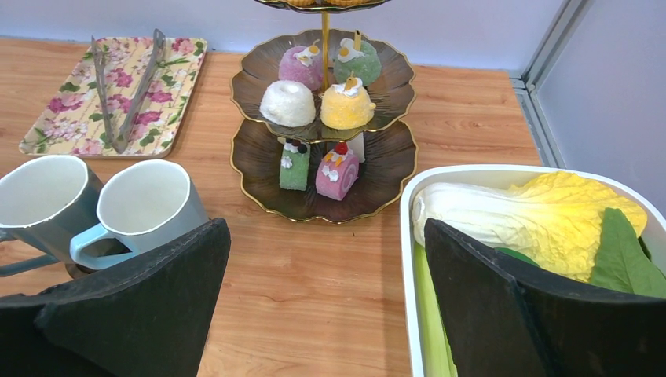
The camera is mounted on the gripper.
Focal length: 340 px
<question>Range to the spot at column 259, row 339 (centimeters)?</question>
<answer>~34.4cm</answer>
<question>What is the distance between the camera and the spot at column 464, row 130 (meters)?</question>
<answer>~0.529m</answer>
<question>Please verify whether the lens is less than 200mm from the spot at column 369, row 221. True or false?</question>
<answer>false</answer>
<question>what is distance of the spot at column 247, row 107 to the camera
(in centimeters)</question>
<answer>~34.2cm</answer>
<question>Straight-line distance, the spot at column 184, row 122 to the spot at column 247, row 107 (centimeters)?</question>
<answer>~23.6cm</answer>
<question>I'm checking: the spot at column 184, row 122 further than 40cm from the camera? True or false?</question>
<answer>true</answer>
